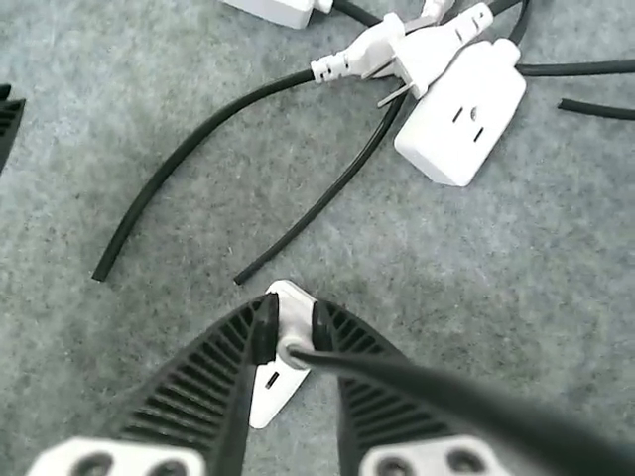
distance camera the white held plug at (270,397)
166 mm, roughly.
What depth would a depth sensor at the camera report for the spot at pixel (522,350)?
Approximately 177 mm.
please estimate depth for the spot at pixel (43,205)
I'd estimate 193 mm.
